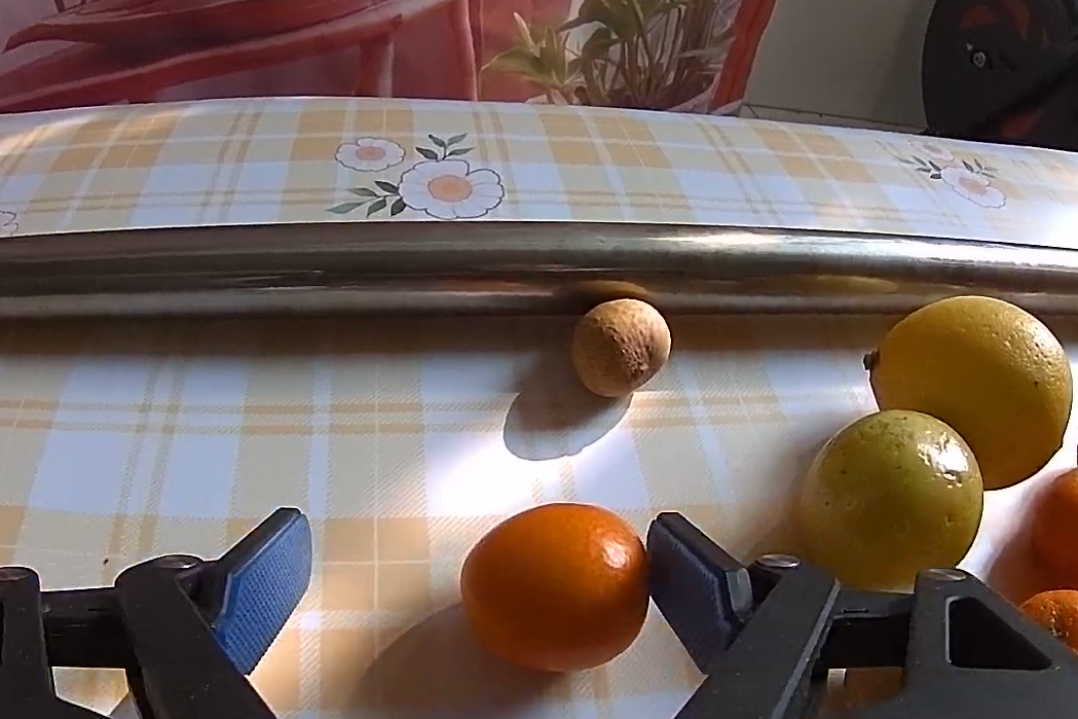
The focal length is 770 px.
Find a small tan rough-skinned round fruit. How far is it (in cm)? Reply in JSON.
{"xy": [623, 339], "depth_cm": 20.0}
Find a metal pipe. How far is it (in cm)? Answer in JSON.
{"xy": [286, 265], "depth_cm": 21.0}
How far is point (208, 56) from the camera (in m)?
0.47
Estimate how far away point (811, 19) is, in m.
1.20
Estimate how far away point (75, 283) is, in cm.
20.5
